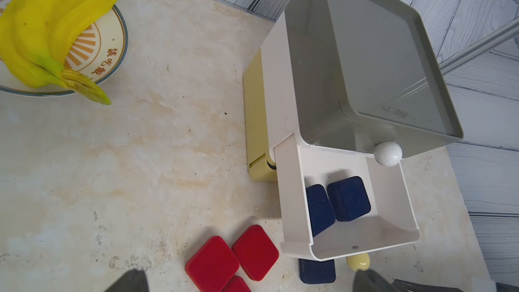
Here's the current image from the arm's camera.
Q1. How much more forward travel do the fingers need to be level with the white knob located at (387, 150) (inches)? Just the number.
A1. 6.6

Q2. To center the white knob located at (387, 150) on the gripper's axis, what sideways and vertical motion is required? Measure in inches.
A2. right 6.4, down 1.3

